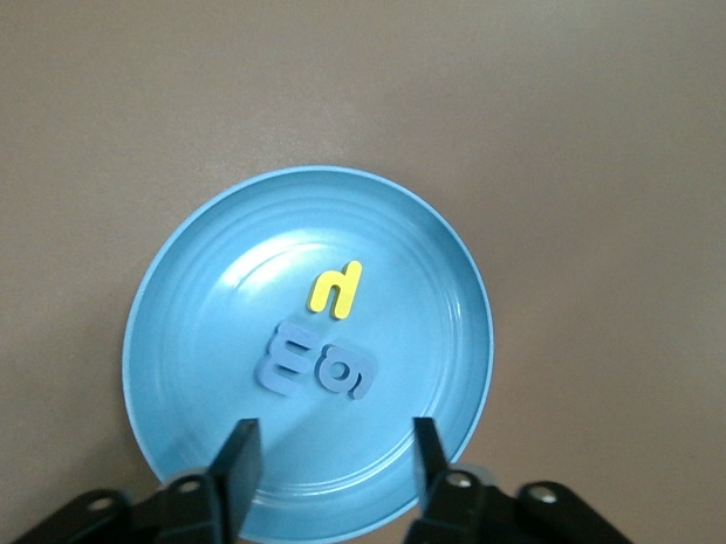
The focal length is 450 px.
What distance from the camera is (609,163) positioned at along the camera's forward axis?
33.2 centimetres

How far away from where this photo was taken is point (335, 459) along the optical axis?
25.6 centimetres

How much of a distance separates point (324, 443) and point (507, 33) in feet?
0.95

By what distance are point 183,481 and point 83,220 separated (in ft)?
0.53

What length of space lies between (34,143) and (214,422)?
0.534ft

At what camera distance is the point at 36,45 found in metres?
0.22

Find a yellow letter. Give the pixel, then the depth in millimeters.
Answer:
(336, 289), 256 millimeters

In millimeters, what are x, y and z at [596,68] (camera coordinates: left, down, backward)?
(-172, -150, -329)

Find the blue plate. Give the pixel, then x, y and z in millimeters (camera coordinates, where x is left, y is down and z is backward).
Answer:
(176,329), at (94, 29, -228)

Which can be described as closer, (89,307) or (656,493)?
(89,307)

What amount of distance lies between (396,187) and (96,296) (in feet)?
0.53

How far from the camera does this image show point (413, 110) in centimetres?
28.1

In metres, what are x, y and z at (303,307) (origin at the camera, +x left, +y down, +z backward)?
(0.033, 0.020, -0.253)

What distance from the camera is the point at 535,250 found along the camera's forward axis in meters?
0.31

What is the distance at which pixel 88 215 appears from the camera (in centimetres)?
22.3

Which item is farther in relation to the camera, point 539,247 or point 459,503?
point 539,247

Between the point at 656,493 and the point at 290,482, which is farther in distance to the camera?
the point at 656,493

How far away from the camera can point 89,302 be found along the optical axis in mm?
222

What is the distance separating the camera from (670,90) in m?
0.35
